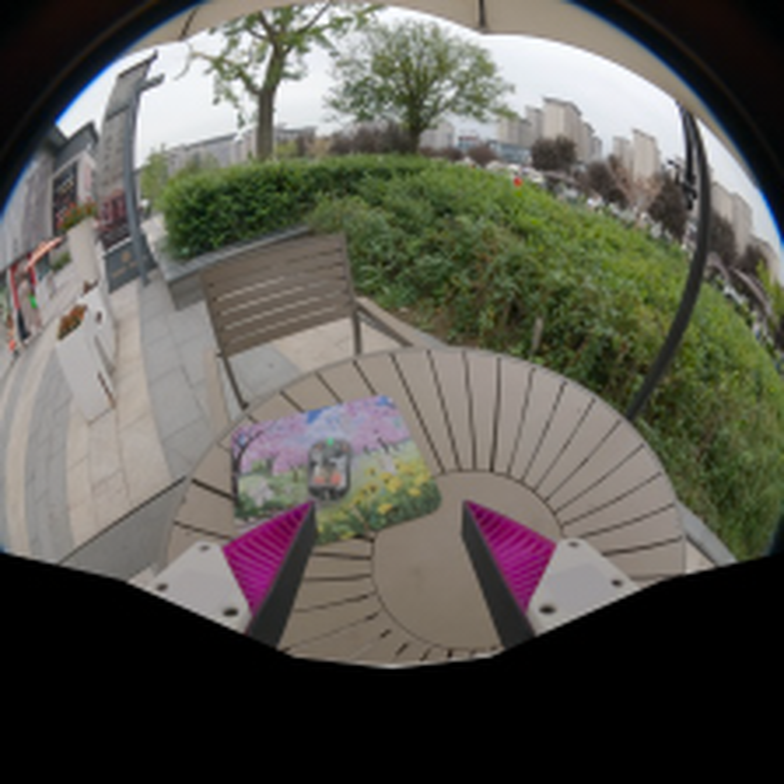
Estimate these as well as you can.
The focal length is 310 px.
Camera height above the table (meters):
0.365
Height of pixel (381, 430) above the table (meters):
0.000
